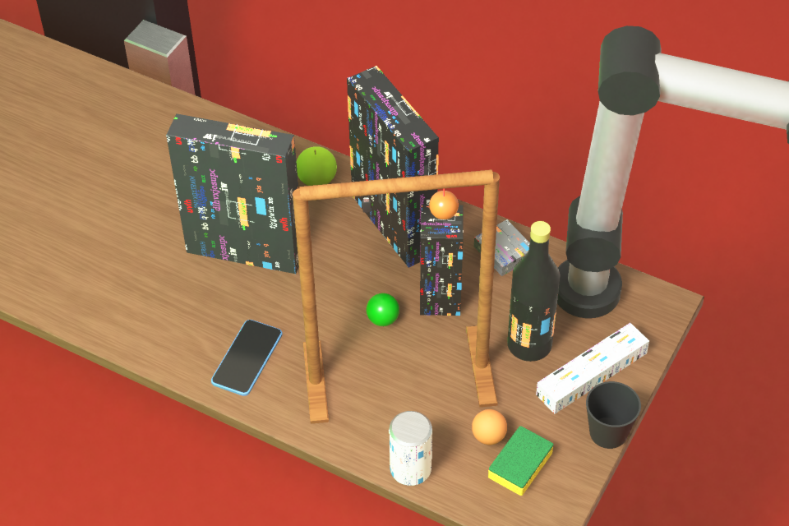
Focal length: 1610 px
What is the distance between the camera and the sponge at pixel (x=520, y=460)?
1: 2.54 m
2: 3.62 m
1
From where this photo was taken, how far away is the box at pixel (x=390, y=154)?
1: 0.56 m
2: 1.23 m
3: 5.78 m
4: 2.66 m
4
Checking: how far is the ball at pixel (x=489, y=426) from my camera right now?
1: 5.09 m
2: 1.28 m
3: 2.55 m
4: 10.16 m
3
What's the z-distance of the cup at pixel (x=611, y=413) from the camera?
1: 2.61 m
2: 4.84 m
1
